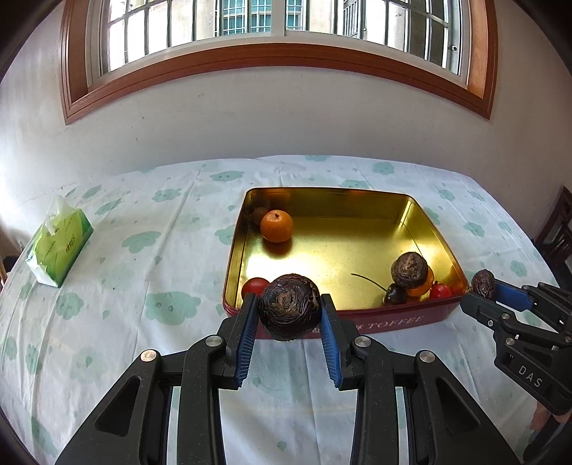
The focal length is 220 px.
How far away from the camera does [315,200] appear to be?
0.29 metres

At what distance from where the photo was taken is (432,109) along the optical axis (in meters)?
0.48

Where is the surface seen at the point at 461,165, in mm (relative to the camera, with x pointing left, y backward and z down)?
(-662, -604, -292)

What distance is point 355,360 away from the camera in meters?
0.07

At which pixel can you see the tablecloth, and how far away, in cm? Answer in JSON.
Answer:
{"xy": [142, 286], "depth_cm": 21.6}

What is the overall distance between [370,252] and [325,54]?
500mm

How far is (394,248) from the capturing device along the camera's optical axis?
272mm

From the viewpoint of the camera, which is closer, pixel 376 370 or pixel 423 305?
pixel 376 370

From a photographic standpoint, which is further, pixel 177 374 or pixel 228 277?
pixel 228 277

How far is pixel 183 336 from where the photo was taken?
18.0 cm

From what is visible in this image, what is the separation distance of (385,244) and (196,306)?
0.806ft

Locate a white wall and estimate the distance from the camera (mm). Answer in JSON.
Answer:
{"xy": [286, 118], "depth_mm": 524}

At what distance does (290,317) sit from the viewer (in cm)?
10.5

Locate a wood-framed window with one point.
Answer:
(271, 21)

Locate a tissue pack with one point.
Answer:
[59,245]

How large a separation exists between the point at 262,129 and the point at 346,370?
598mm

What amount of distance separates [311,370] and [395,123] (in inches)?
26.13

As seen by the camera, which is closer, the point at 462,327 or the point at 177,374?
the point at 177,374

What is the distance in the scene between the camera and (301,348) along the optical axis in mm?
178

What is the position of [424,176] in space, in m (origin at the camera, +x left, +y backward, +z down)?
(-0.340, -0.453, -0.164)

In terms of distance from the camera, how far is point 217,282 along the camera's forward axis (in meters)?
0.23
